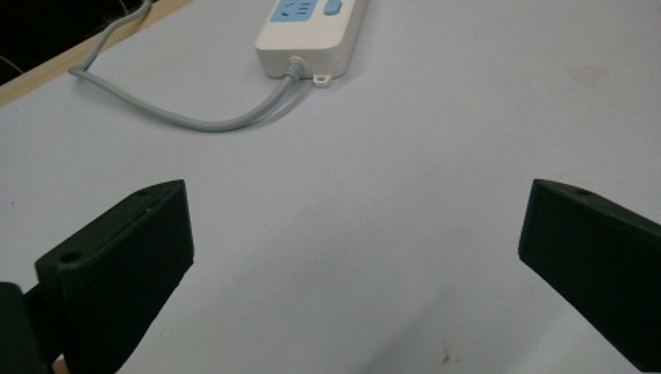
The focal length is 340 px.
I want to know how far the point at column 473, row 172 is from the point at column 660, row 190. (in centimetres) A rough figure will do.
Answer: 9 cm.
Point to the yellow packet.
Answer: No yellow packet in view.
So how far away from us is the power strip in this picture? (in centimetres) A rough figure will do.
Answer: 25 cm.
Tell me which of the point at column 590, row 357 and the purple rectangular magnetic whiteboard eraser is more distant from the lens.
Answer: No purple rectangular magnetic whiteboard eraser in this image.
